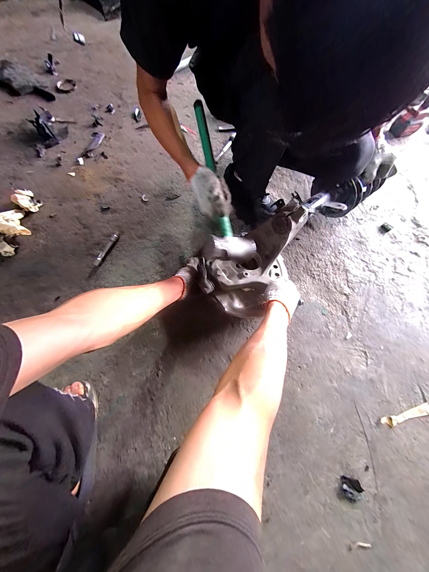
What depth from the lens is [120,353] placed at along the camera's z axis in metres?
0.575

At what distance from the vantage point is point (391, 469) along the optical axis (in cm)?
50.3

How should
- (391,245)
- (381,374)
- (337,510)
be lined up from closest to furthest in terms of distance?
(337,510) < (381,374) < (391,245)

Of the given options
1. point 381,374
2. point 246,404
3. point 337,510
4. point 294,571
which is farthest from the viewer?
point 381,374

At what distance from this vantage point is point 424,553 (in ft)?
1.484

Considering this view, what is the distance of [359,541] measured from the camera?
1.525ft

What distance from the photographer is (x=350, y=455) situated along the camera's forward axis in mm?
516

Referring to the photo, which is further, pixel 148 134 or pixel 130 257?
pixel 148 134

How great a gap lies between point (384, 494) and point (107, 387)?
2.544ft

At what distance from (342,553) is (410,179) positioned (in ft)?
4.142

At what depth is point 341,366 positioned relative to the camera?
1.920 feet

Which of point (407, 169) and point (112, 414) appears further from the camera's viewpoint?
point (407, 169)

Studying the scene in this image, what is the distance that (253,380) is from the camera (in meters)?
0.230

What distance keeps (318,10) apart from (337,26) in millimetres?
52

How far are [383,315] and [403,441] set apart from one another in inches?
13.61

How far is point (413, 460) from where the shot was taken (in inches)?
20.01

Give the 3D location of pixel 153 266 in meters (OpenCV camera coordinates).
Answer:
(-0.216, -0.070, 0.682)

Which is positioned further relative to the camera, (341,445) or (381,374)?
(381,374)

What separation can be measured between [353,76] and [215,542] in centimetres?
70.8

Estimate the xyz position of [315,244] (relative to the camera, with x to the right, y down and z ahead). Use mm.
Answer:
(373, -153, 712)

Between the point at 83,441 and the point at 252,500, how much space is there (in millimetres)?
486

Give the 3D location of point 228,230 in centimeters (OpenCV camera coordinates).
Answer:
(3.2, -12.6, 43.9)

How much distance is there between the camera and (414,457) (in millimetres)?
511
